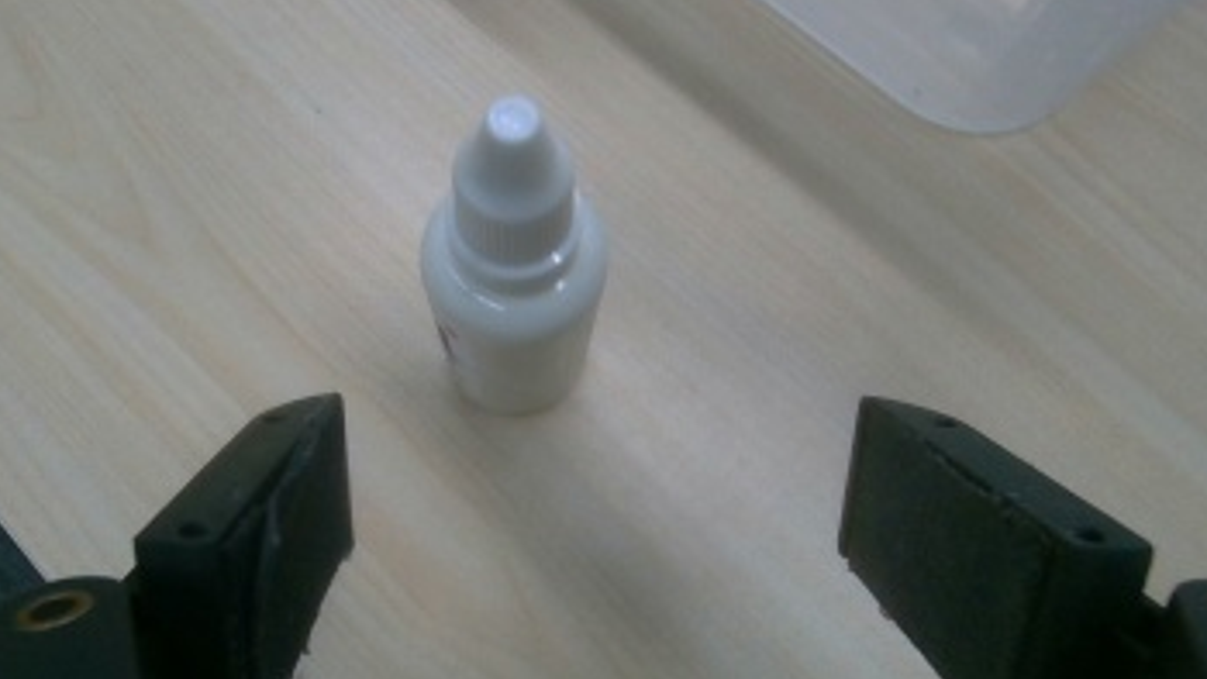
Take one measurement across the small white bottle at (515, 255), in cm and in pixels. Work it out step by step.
Real size: about 2.9 cm
Edge pixels: (424, 284), (602, 229)
Apparent size = sqrt((602 - 424)^2 + (284 - 229)^2) = 186 px
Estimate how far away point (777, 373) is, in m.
0.17
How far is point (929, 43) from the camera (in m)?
0.19
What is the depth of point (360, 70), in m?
0.19
